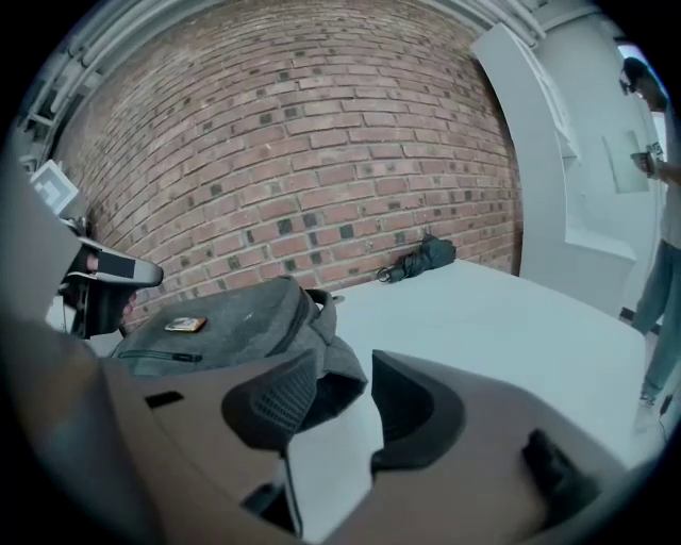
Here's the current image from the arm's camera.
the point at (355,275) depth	533 millimeters
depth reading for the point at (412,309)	340 millimeters
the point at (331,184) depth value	444 millimeters
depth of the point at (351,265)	522 millimeters
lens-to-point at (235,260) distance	451 millimeters
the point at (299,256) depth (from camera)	485 millimeters
